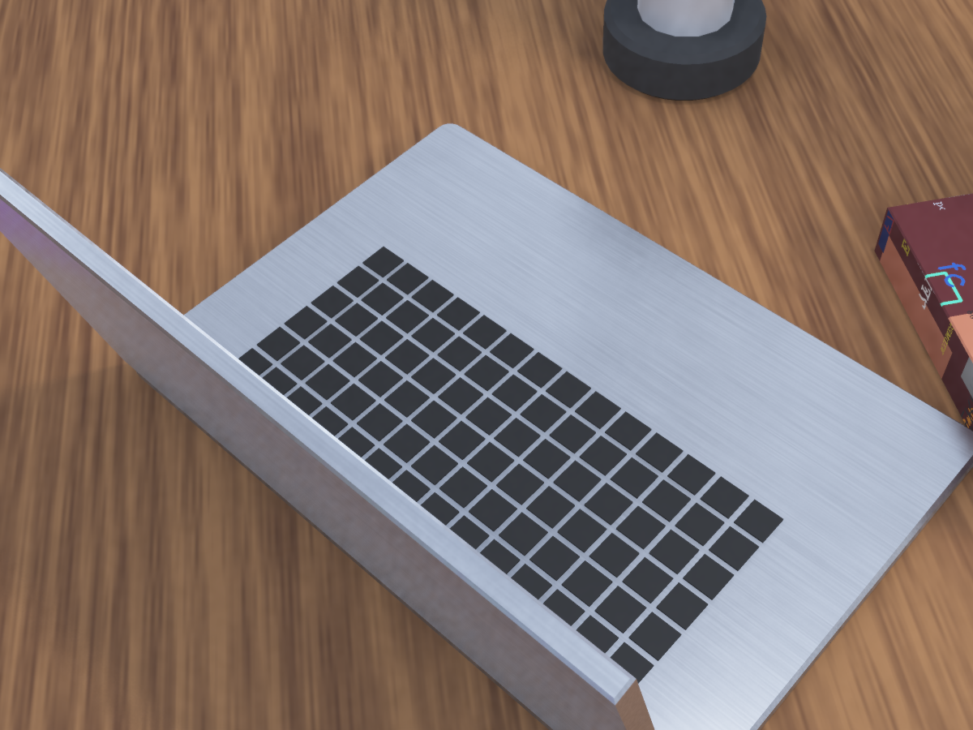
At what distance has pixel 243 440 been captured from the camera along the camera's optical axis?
474mm

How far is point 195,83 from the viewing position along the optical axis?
787 millimetres

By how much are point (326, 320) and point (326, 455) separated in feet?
1.034

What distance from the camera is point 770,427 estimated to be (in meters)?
0.587

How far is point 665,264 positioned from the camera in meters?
0.655

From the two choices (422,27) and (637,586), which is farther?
(422,27)

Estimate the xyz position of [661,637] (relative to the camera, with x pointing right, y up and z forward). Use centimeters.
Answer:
(7.5, -11.7, 52.1)

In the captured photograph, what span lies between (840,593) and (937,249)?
0.198 meters

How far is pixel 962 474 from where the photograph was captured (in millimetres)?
567

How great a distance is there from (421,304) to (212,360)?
29.7cm

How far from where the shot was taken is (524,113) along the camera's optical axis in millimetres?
754

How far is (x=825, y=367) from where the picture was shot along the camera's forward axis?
0.607 meters

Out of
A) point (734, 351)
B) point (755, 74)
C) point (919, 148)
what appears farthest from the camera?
point (755, 74)

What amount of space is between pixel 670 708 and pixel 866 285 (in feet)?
0.892

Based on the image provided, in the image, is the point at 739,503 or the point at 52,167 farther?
the point at 52,167

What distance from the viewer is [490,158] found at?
71.3 centimetres

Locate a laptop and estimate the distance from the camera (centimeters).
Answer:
(542, 434), 59.1 centimeters

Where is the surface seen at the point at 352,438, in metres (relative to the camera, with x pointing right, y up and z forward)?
(-0.065, -0.036, 0.593)
